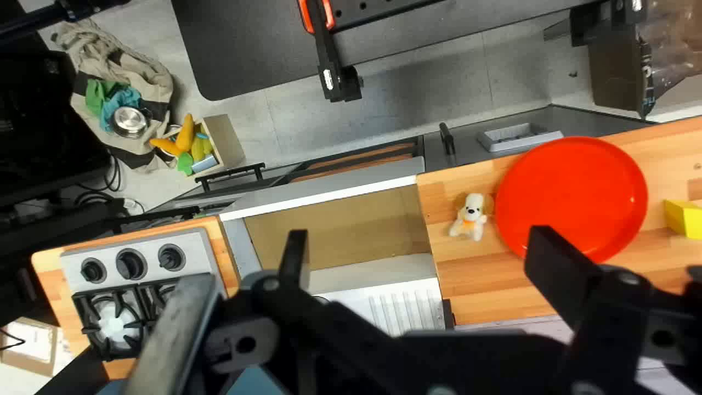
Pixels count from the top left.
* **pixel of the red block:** Not visible.
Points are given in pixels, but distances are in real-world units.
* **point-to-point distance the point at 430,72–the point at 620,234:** 67.7 cm.
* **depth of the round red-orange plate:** 54.7 cm.
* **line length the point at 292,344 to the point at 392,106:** 107.3 cm.
